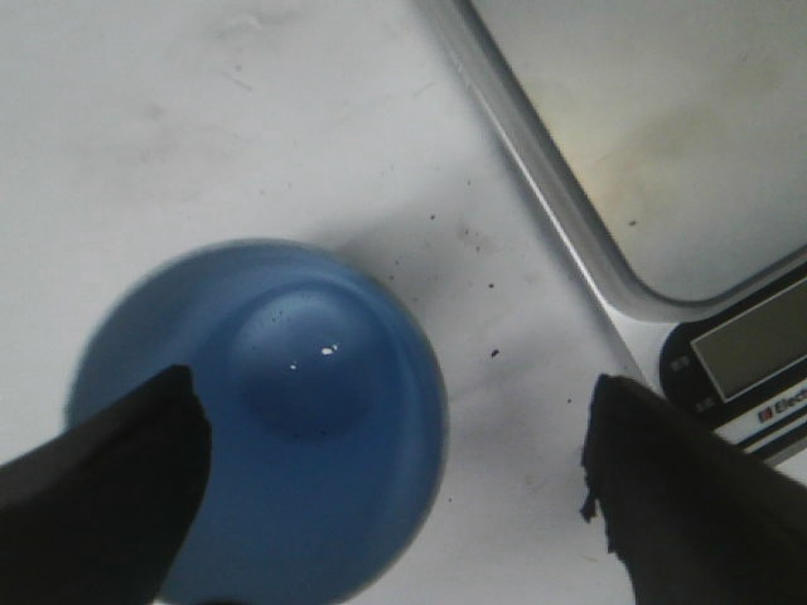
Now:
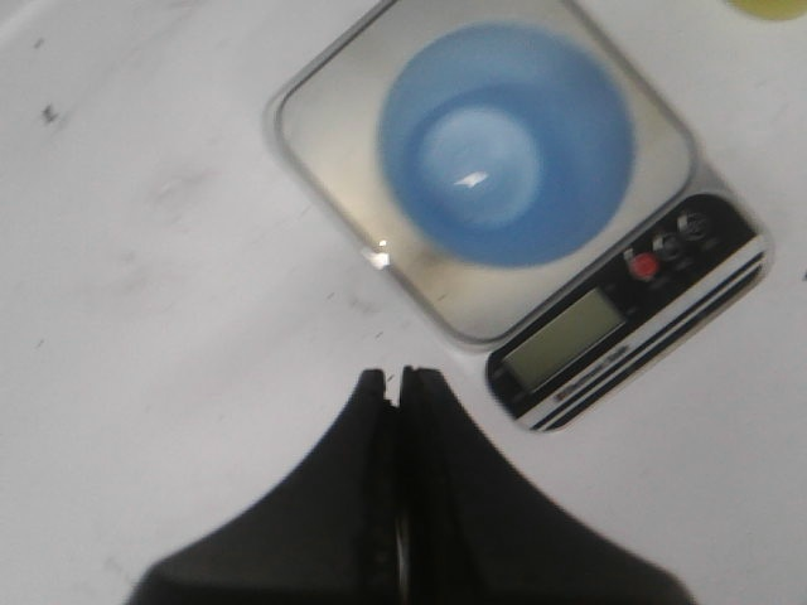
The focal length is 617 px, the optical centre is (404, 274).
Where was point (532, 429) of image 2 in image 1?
hidden
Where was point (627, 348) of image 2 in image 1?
out of view
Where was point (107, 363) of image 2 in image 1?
[92, 258]
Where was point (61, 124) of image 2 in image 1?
out of view
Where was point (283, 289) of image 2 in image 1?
[368, 195]
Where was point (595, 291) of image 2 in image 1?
out of view
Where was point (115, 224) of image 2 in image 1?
[146, 63]
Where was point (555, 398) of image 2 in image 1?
[760, 415]
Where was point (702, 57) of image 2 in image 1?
out of view
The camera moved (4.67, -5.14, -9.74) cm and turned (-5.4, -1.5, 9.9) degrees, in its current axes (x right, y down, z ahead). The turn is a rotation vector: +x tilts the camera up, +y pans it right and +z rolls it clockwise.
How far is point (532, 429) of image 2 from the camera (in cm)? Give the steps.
Match in image 1: hidden, so can't triangulate
Estimated depth: about 28.8 cm
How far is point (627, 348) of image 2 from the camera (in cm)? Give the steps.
Match in image 1: out of view, so can't triangulate
Estimated depth: about 28.5 cm
